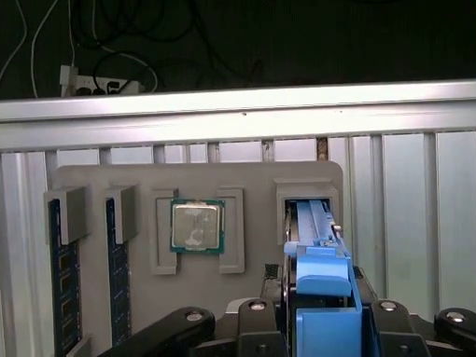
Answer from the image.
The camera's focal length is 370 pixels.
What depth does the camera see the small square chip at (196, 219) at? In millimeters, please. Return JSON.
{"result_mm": 252}
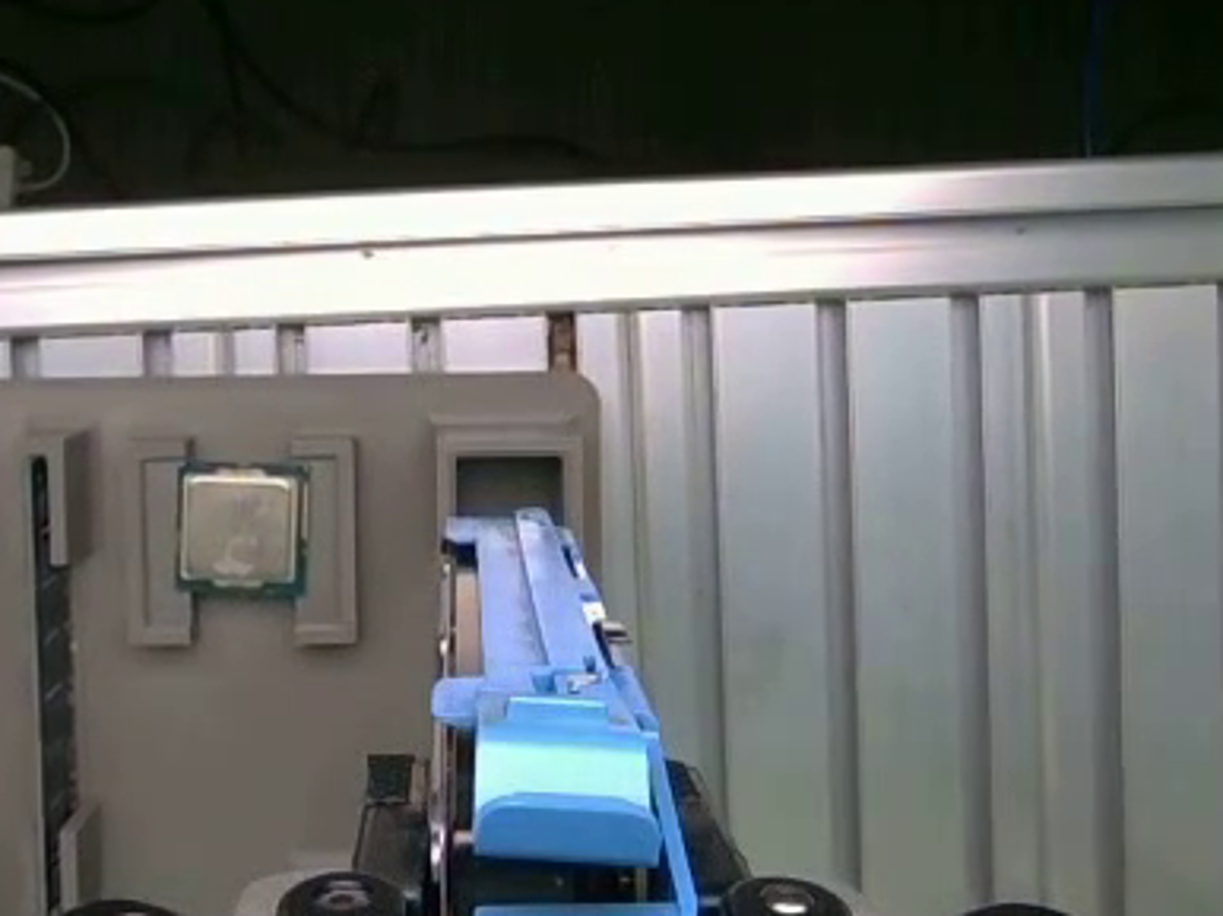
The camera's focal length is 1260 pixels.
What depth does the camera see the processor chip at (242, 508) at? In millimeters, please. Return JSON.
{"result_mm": 352}
